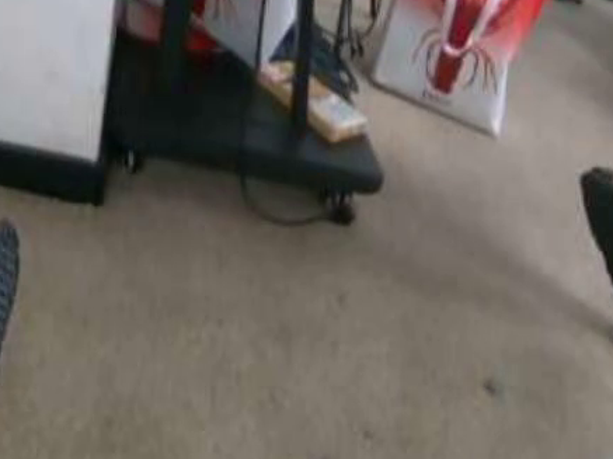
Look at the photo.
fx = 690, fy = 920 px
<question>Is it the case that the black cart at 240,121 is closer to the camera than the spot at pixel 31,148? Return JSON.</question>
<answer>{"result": false}</answer>
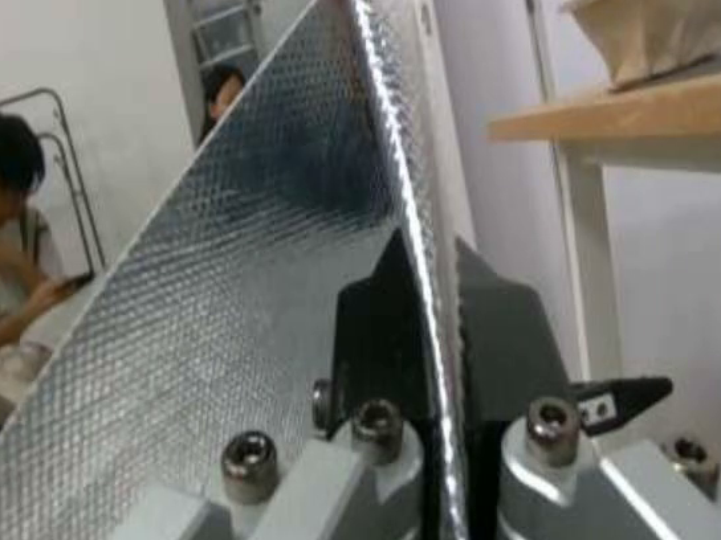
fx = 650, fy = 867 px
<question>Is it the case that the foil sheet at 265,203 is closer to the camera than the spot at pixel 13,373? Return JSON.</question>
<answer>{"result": true}</answer>
